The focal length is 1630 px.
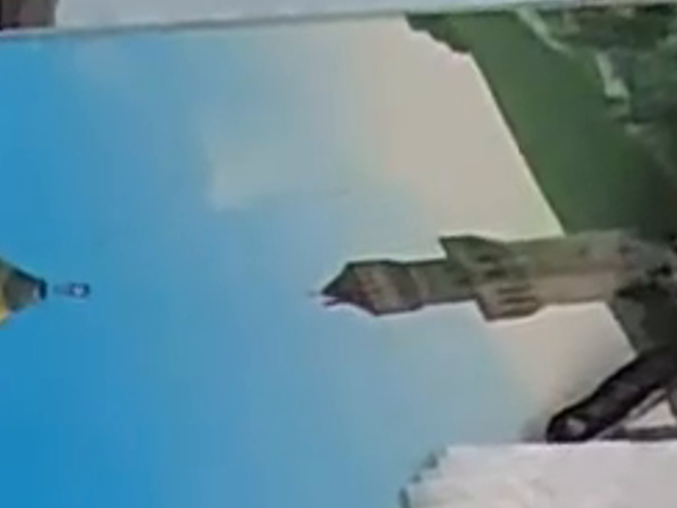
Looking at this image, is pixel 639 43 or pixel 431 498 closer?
pixel 431 498

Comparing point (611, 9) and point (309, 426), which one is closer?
point (309, 426)

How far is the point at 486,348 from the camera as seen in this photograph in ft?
1.18

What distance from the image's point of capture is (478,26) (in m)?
0.50

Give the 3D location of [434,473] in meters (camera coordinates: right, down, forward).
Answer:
(0.018, 0.043, 0.324)

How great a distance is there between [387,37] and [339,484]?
0.18 m

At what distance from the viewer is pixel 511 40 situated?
0.49 metres

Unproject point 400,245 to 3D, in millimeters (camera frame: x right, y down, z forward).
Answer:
(14, -2, 387)

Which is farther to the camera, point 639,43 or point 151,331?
point 639,43

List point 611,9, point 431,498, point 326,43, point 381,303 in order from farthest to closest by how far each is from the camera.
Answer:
point 611,9 → point 326,43 → point 381,303 → point 431,498

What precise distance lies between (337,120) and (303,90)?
1.4 cm

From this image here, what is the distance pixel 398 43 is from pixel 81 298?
15.2 centimetres

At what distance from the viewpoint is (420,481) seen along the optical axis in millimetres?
322

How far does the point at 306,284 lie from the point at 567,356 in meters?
0.06

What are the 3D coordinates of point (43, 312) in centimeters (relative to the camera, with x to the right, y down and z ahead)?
(-6.3, 1.3, 34.8)

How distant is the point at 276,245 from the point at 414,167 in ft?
0.18

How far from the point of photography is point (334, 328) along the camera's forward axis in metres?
0.36

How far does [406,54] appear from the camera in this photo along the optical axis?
1.522 feet

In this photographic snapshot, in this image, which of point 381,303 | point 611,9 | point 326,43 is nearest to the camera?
point 381,303

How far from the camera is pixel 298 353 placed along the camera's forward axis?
347 millimetres

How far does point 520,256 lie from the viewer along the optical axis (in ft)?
1.27

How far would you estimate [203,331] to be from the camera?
34.8cm

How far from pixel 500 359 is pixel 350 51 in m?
0.13
